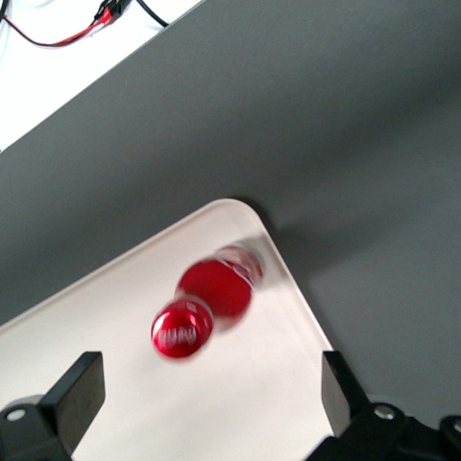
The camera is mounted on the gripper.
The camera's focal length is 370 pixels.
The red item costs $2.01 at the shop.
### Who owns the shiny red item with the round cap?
Can't tell from the photo.

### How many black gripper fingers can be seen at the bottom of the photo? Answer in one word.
Two

### how much sideways and how much vertical for the gripper to target the tray at column 112, row 383
Reply in plain English.
Centering the claw on the tray at column 112, row 383 means moving it 0.113 m left and 0.130 m down.

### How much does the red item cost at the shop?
$2.01

### how far ahead along the gripper direction is the tray at column 112, row 383
Reply in plain English.
Moving straight along its axis, the tool tip reaches the level of the tray at column 112, row 383 after 0.206 m.

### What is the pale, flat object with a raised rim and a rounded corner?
It is a tray.

